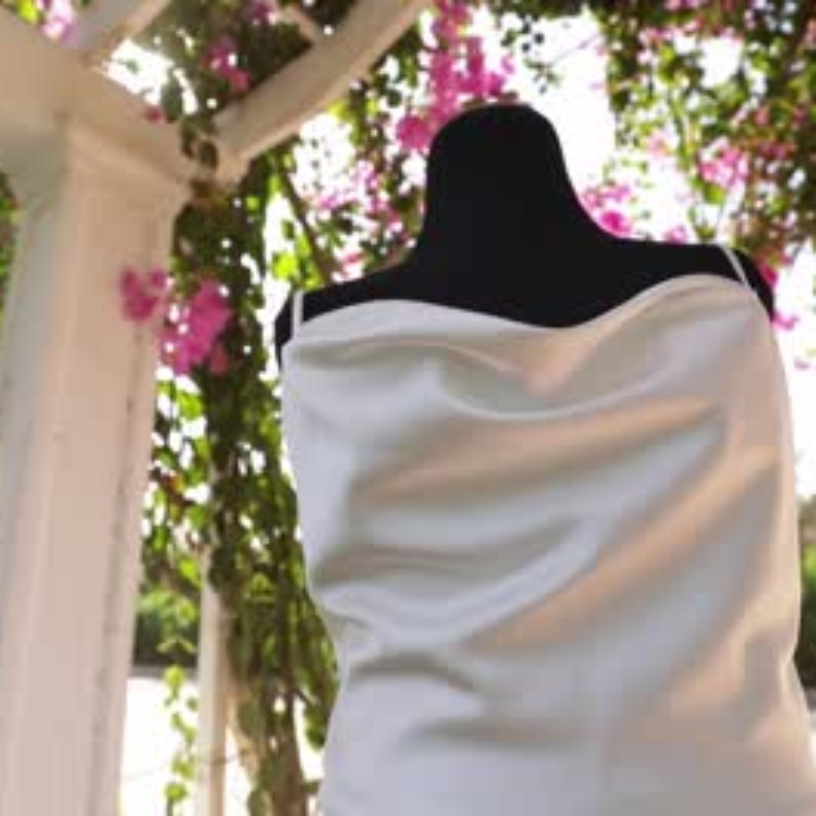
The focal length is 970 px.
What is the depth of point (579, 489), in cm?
59.8
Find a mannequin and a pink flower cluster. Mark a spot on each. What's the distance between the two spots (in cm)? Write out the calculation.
Mannequin: pixel (517, 239), depth ≈ 67.9 cm
Pink flower cluster: pixel (190, 319), depth ≈ 121.3 cm
Offset across the image ≈ 33.3 cm
Depth offset = 121.3 - 67.9 = 53.4 cm
Straight-line distance = √(offset across the image² + depth offset²) = √(33.3² + 53.4²) = 62.9 cm
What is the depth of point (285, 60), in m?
1.26
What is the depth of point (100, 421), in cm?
114.4
